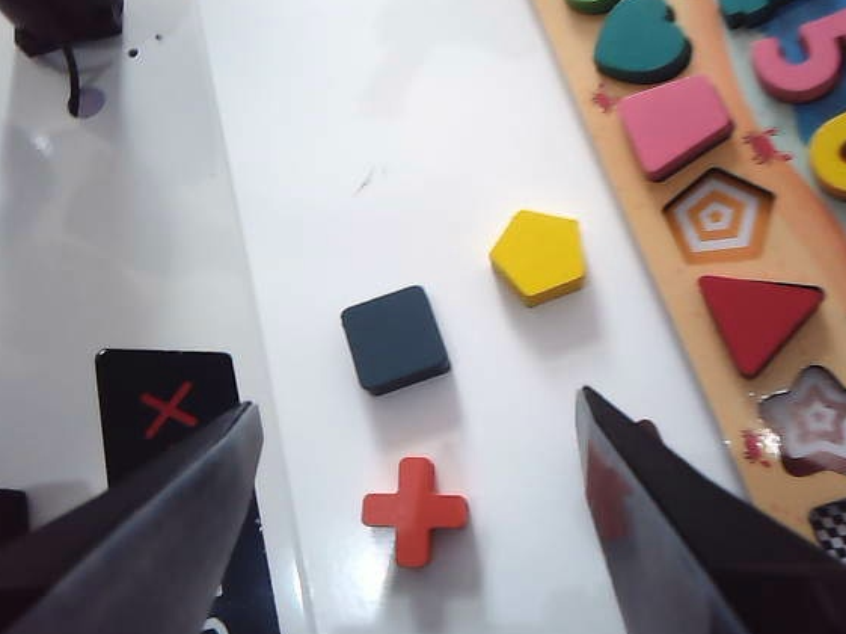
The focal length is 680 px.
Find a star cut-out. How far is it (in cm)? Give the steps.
Pixel: (825, 423)
Edge pixels: (821, 367), (821, 470)
Span in pixels = 470 - 367 = 103 px
Actual span ≈ 3.2 cm
Depth = focal length * actual span / span in pixels = 680 * 3.2 / 103 = 21.1 cm
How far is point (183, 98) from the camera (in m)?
0.354
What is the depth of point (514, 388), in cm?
24.8
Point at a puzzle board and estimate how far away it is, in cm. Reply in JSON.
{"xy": [807, 227], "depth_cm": 22.9}
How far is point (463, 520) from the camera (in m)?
0.225
